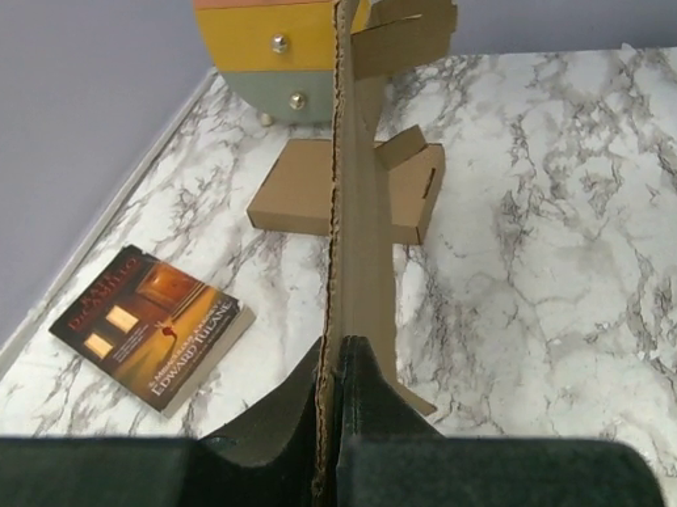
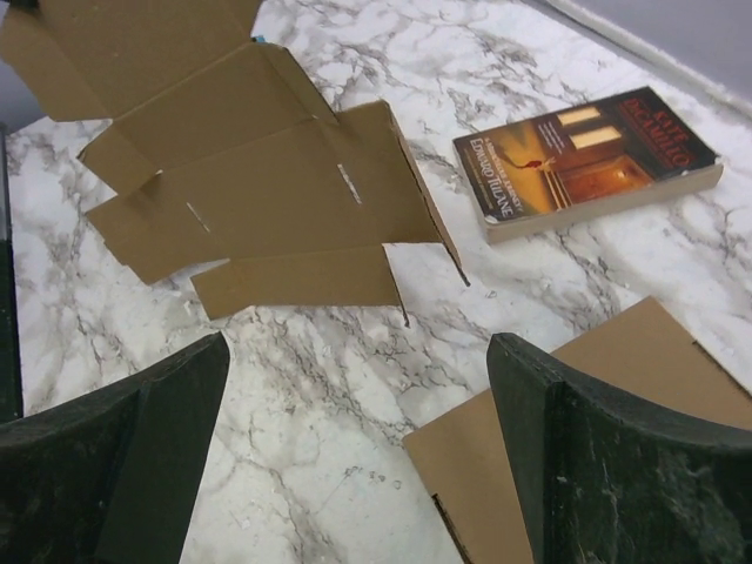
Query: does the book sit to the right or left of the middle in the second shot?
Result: Right
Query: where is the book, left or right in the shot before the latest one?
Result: Left
